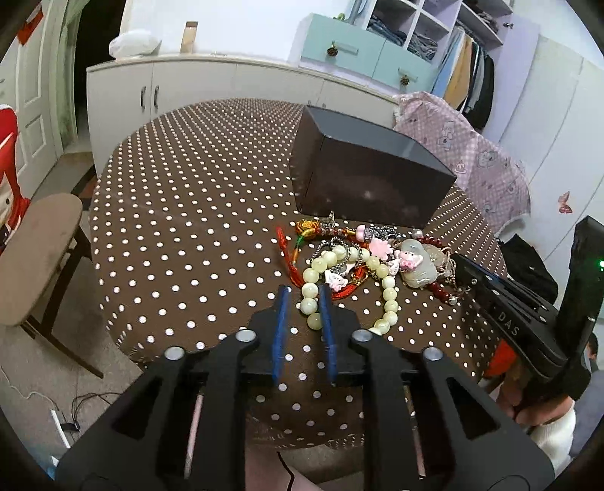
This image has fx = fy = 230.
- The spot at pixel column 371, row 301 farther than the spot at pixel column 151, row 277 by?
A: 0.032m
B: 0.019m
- A
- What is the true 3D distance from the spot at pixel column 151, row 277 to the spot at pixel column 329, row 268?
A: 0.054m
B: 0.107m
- B
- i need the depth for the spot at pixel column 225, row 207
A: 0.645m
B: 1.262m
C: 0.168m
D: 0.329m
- C
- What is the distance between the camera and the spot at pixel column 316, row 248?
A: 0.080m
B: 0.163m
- B
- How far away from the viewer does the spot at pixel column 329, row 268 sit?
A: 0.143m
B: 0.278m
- A
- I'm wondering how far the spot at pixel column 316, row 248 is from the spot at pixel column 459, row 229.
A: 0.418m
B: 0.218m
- B
